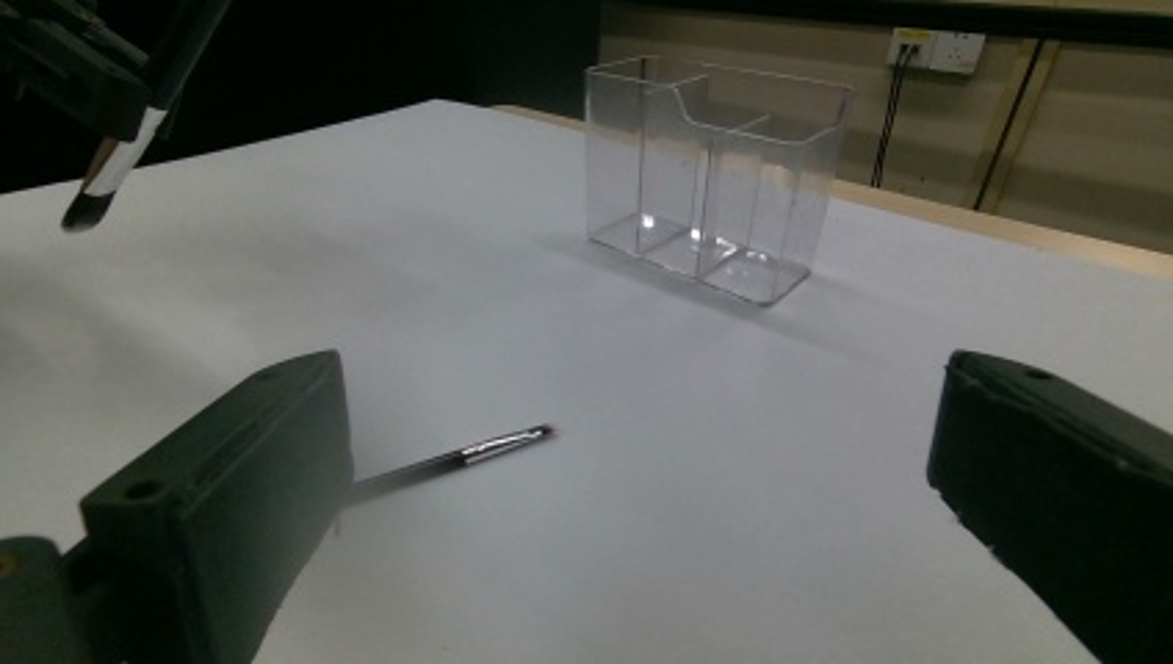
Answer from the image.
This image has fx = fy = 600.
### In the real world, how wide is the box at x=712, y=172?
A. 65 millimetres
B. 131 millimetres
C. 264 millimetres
B.

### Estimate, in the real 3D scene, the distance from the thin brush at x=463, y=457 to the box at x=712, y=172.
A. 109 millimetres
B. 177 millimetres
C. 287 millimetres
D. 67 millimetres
B.

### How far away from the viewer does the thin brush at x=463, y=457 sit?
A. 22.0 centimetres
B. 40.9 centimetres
A.

